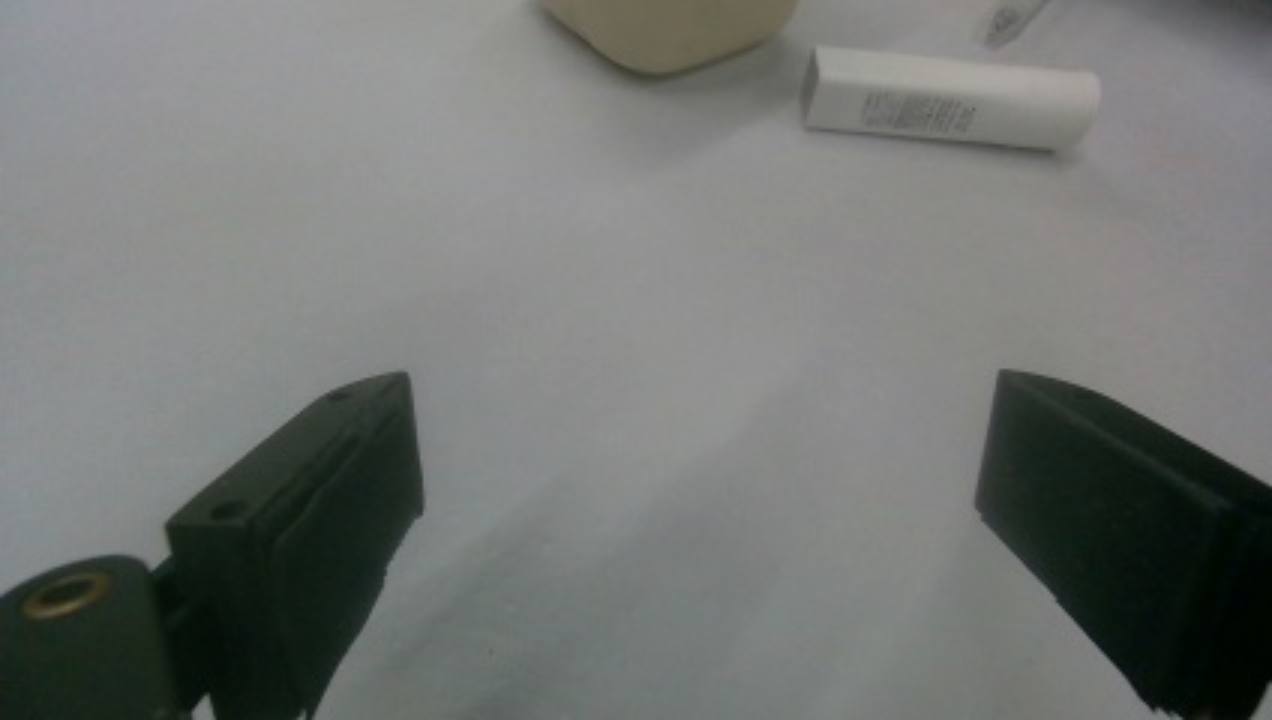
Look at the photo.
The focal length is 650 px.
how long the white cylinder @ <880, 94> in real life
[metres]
0.091 metres.
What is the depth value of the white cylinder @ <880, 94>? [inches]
8.0 inches.
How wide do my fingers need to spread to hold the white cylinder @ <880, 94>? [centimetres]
2.4 centimetres.
